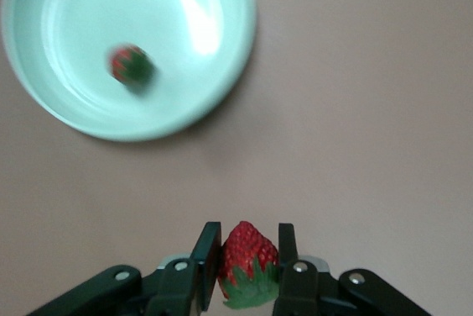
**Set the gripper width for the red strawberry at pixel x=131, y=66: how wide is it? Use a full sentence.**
From the image, the width of the red strawberry at pixel x=131, y=66 is estimated at 3.2 cm.

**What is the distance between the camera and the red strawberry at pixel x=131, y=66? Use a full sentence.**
From where the picture was taken, the red strawberry at pixel x=131, y=66 is about 25.6 cm away.

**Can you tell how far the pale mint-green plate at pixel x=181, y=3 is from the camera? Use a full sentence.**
The distance from the camera to the pale mint-green plate at pixel x=181, y=3 is 28.1 cm.

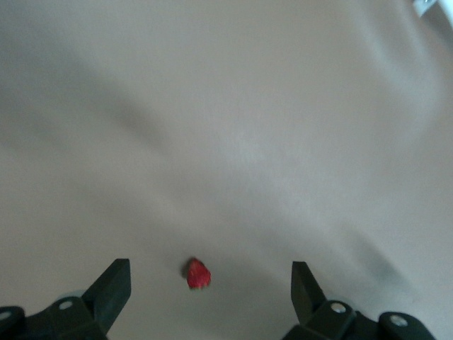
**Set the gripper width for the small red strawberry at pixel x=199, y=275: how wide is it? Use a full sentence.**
From the image, the width of the small red strawberry at pixel x=199, y=275 is estimated at 3.1 cm.

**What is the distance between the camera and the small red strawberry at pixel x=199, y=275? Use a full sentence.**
From where the picture was taken, the small red strawberry at pixel x=199, y=275 is about 35.5 cm away.

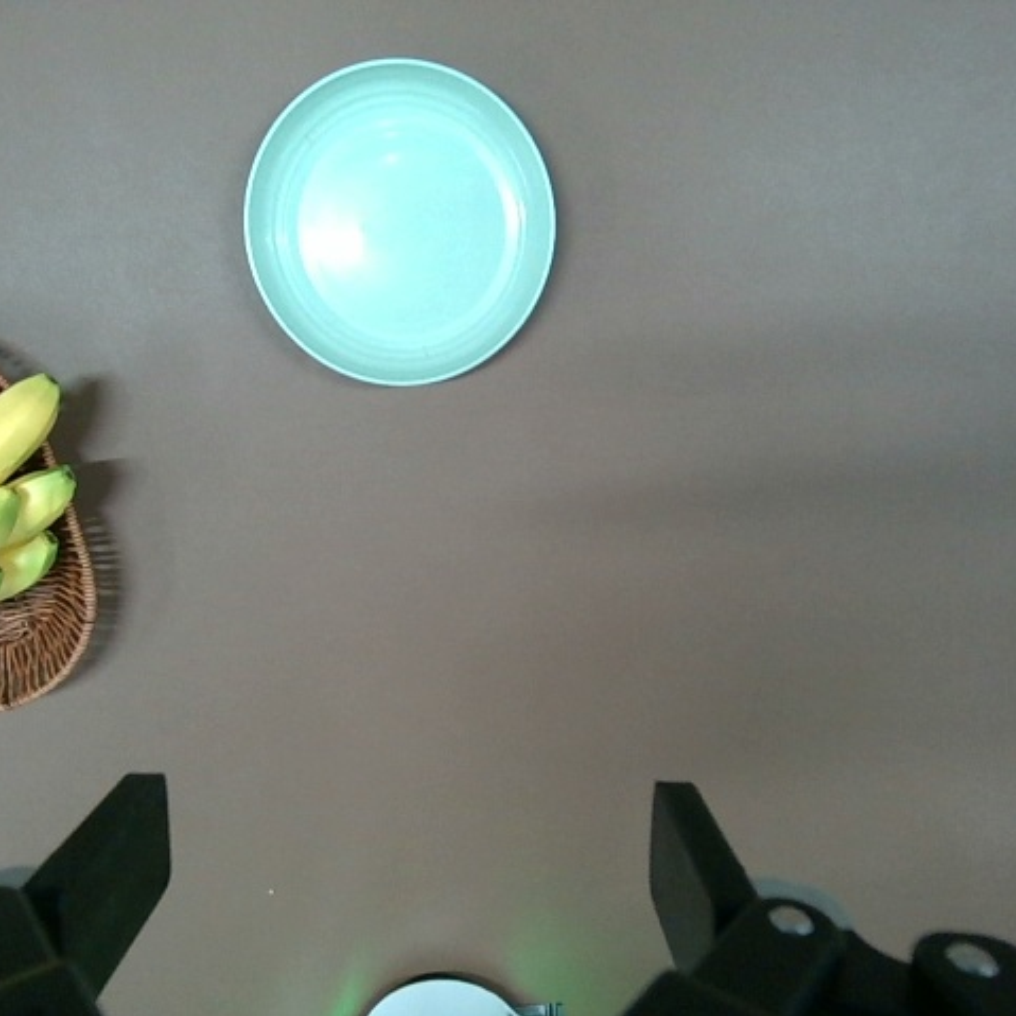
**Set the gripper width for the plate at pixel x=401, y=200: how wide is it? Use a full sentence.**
From the image, the width of the plate at pixel x=401, y=200 is estimated at 20.0 cm.

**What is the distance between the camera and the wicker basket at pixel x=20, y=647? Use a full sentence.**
From where the picture was taken, the wicker basket at pixel x=20, y=647 is about 60.7 cm away.

